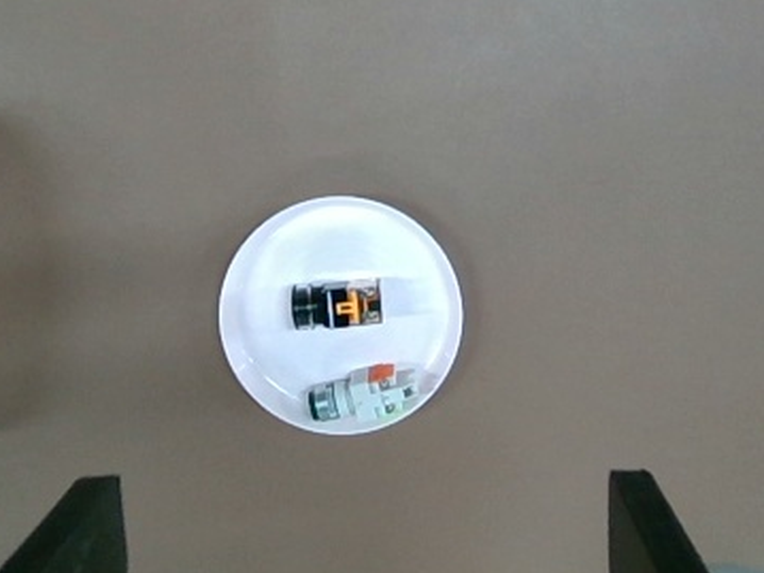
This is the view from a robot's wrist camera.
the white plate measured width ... 7.2 inches
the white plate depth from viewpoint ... 24.7 inches
